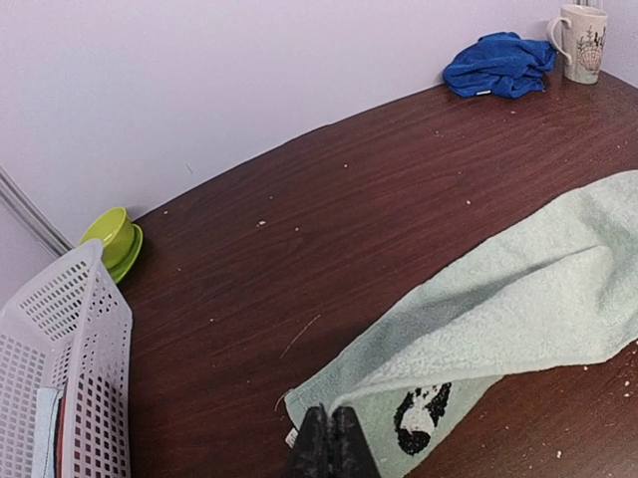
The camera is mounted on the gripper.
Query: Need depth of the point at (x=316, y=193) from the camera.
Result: 43.2 cm.
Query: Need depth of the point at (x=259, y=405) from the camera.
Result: 26.6 cm.
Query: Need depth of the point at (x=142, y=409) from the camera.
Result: 29.0 cm.
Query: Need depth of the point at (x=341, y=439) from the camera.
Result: 7.4 cm.
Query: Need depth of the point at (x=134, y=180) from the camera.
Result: 50.1 cm.
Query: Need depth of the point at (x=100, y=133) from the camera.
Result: 42.7 cm.
